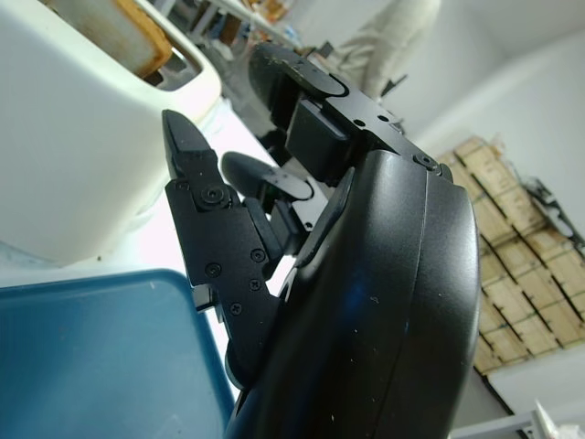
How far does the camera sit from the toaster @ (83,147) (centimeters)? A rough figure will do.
14 centimeters

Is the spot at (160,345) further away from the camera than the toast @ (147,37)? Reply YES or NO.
YES

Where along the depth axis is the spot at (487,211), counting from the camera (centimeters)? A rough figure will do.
284 centimeters

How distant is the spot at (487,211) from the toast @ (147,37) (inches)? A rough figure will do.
137 inches

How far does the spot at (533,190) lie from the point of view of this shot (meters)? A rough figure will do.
2.71 meters

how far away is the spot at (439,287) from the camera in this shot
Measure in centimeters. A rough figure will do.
6 centimeters

